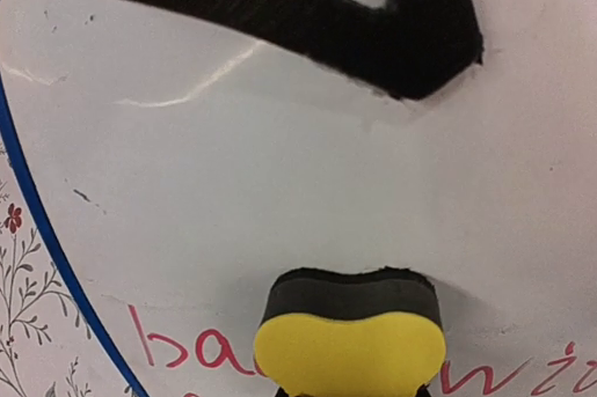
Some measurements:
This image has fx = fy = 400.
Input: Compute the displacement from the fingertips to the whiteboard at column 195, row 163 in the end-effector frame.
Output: The gripper-frame move from the fingertips to the whiteboard is 1.2 inches left, 2.4 inches up and 0.2 inches forward.
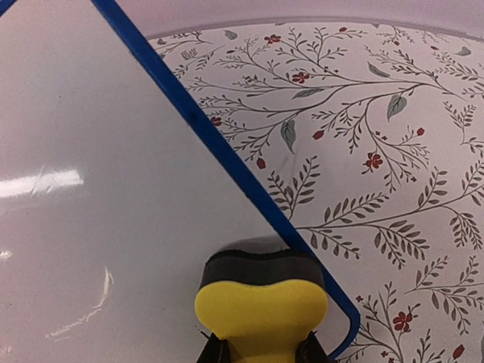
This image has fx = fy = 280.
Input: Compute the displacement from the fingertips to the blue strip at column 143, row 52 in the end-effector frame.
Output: The gripper-frame move from the fingertips to the blue strip at column 143, row 52 is 1.4 inches left, 3.7 inches up and 0.6 inches forward.
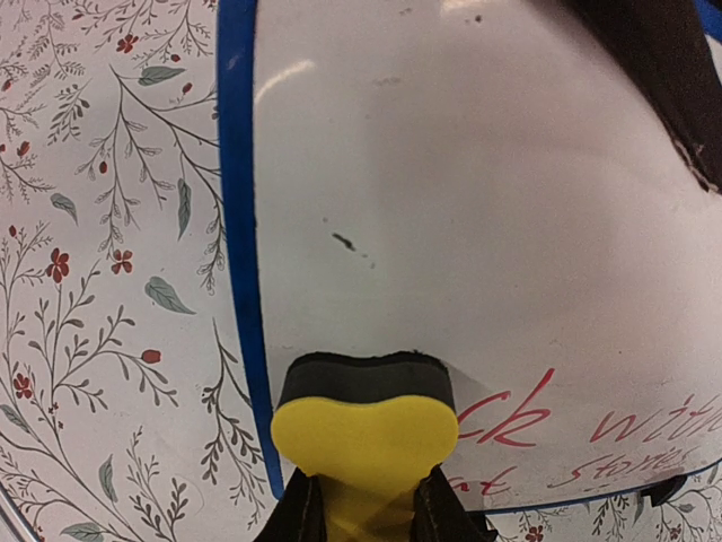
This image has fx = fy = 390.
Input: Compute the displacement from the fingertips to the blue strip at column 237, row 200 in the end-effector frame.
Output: The gripper-frame move from the fingertips to the blue strip at column 237, row 200 is 0.9 inches left, 2.8 inches up and 0.1 inches back.
